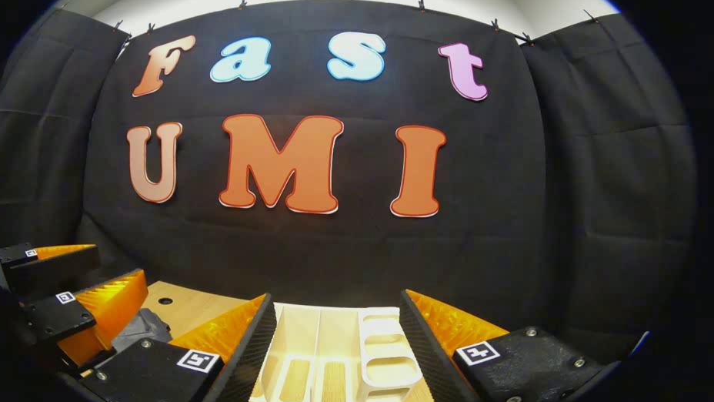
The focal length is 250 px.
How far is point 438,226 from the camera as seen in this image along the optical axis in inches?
29.59

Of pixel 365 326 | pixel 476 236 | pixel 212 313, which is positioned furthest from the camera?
pixel 476 236

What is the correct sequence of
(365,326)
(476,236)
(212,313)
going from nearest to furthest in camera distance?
(365,326)
(212,313)
(476,236)

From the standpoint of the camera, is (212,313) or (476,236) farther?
(476,236)

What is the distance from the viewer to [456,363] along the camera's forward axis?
0.263 feet

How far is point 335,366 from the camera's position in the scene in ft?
1.439

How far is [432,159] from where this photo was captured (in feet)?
2.364

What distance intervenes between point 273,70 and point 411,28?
542 millimetres

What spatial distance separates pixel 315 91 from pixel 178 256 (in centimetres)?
78.6

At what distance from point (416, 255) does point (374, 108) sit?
0.530m

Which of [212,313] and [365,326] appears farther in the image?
[212,313]

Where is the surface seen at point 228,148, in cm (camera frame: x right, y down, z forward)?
(-38.6, -18.2, 65.7)

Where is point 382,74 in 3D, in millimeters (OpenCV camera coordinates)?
(94, -454, 684)

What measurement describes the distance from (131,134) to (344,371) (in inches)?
42.58

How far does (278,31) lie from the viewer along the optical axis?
2.097 feet

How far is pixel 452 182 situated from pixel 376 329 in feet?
1.776

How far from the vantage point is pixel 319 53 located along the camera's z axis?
2.176 ft

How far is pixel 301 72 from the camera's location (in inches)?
26.11

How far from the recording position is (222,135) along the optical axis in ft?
2.136

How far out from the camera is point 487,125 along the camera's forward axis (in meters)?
0.736

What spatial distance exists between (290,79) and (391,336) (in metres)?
0.815

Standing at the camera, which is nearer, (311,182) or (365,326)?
(365,326)

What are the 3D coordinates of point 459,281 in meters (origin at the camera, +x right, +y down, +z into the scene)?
(0.375, 0.325, 0.786)
